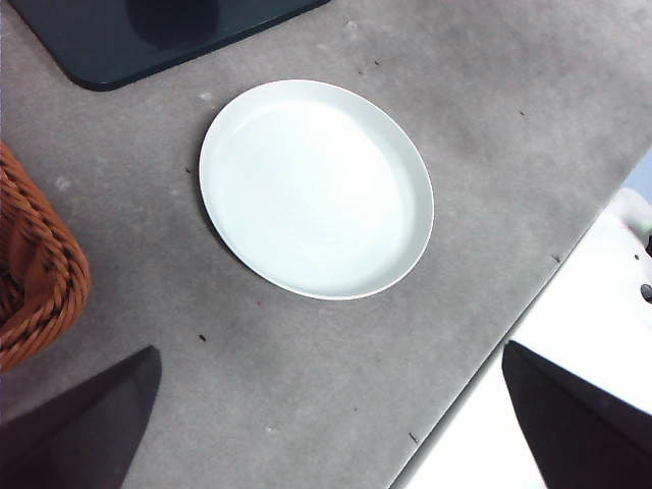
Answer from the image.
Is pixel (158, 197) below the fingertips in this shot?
No.
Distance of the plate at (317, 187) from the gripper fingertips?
From the fingertips, the distance to the plate at (317, 187) comes to 25.7 cm.
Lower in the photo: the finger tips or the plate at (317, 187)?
In the photo, the finger tips appear lower than the plate at (317, 187).
